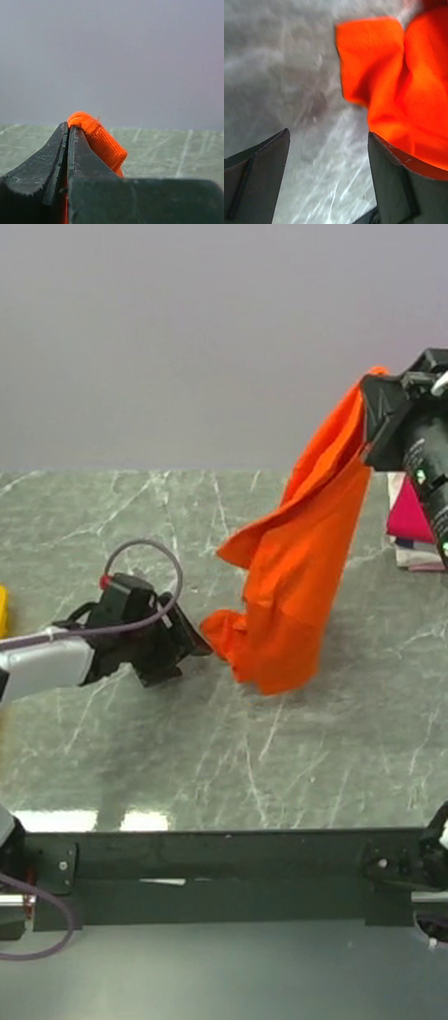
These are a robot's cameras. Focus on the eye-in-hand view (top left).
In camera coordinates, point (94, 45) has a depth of 0.675 m.
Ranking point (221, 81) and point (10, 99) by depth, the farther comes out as point (10, 99).
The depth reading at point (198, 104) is 0.770 m.
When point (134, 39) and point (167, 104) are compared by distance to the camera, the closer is point (134, 39).
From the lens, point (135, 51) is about 0.673 m away.
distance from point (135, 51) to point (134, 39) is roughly 0.036 m
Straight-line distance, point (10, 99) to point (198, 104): 0.589 m.
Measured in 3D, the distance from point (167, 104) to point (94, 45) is 0.272 m.
